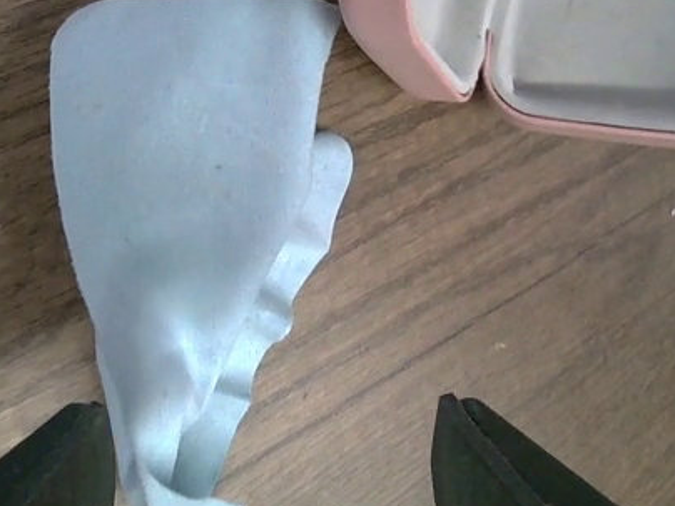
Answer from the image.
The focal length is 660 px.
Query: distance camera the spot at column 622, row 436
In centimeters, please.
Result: From the viewpoint of this photo, the spot at column 622, row 436 is 22.7 cm away.
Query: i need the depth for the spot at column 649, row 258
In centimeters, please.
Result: From the lens, the spot at column 649, row 258 is about 22.6 cm away.
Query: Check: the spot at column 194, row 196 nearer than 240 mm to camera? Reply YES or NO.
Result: YES.
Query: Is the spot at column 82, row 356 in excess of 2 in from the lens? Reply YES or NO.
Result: YES.
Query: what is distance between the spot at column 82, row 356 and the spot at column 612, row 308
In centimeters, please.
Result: Between the spot at column 82, row 356 and the spot at column 612, row 308, the distance is 16.3 cm.
